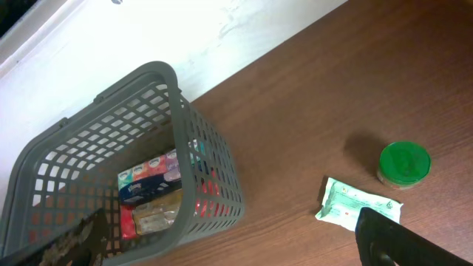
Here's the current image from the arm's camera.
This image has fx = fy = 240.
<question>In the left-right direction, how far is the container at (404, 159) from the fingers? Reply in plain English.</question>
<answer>The arm's lateral step to align the jaws with the container at (404, 159) is 26.1 centimeters right.</answer>
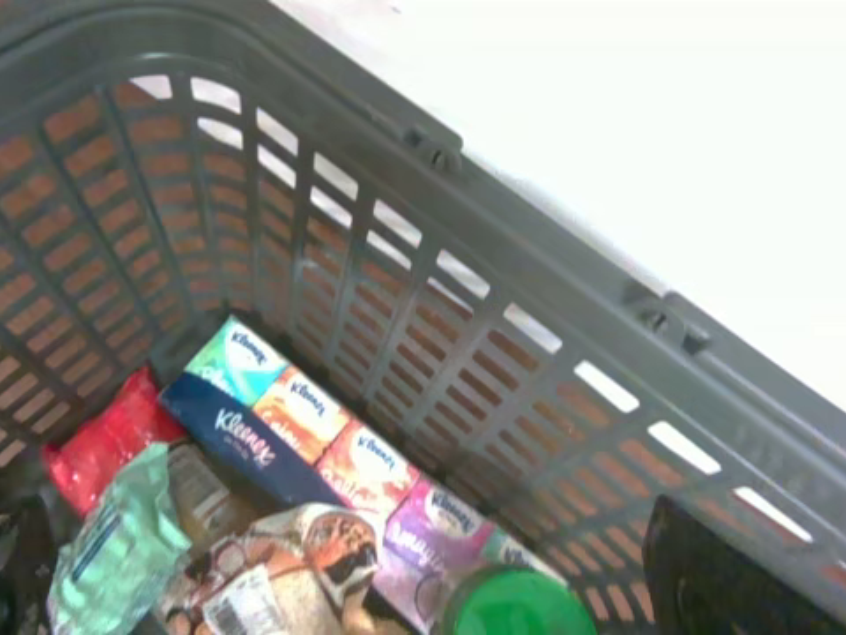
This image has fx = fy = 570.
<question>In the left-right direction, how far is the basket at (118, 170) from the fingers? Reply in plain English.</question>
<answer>The arm's lateral step to align the jaws with the basket at (118, 170) is 12.5 centimeters left.</answer>
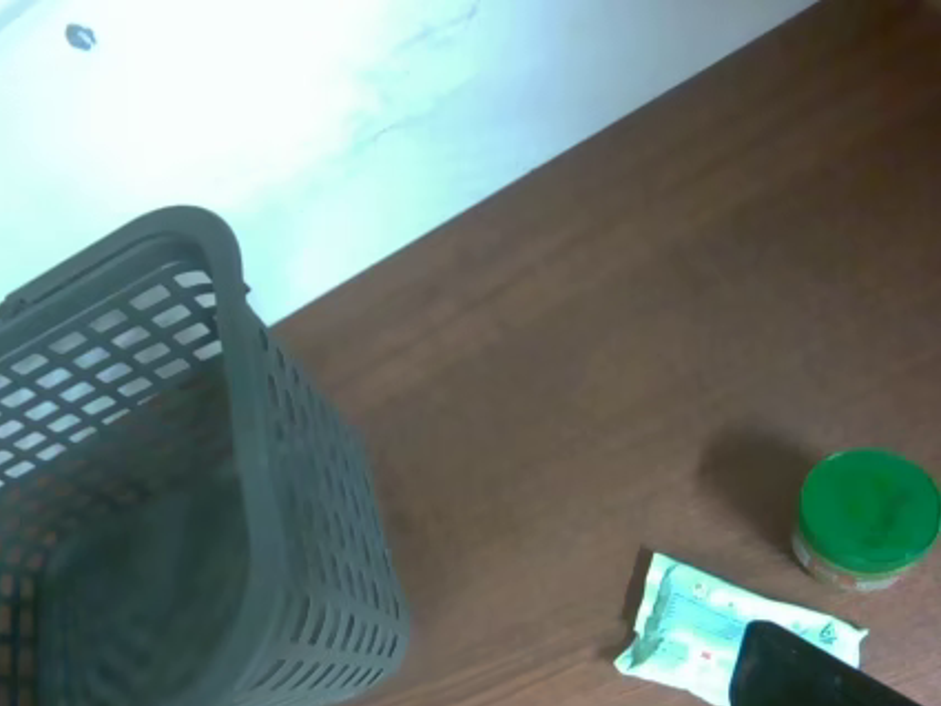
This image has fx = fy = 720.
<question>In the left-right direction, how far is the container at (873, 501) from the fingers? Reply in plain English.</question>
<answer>The arm's lateral step to align the jaws with the container at (873, 501) is 27.6 centimeters right.</answer>
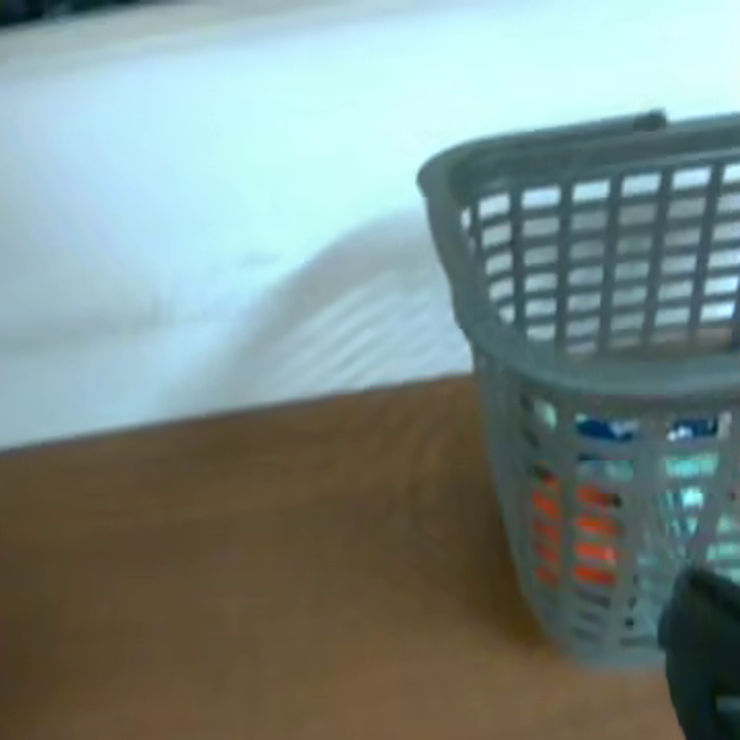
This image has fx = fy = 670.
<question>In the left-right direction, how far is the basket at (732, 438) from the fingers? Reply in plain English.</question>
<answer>The arm's lateral step to align the jaws with the basket at (732, 438) is 16.7 centimeters right.</answer>
